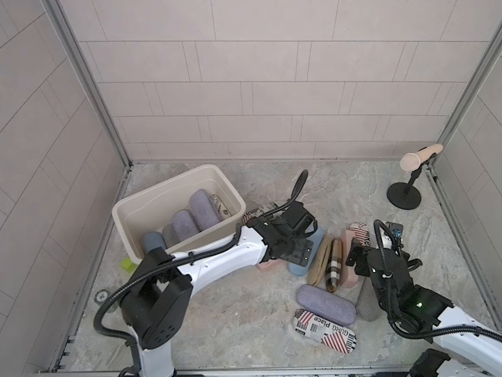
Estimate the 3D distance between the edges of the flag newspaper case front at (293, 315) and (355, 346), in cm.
16.3
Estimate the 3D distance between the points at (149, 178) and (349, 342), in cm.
84.0
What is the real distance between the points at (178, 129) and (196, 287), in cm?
78.3
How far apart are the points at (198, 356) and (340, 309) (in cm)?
37.6
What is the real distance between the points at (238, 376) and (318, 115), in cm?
82.1
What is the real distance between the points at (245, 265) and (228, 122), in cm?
67.2
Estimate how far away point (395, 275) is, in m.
0.585
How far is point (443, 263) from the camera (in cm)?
95.6
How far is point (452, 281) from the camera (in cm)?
92.1
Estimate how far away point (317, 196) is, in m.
1.123
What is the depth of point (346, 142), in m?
1.209
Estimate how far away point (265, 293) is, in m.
0.899
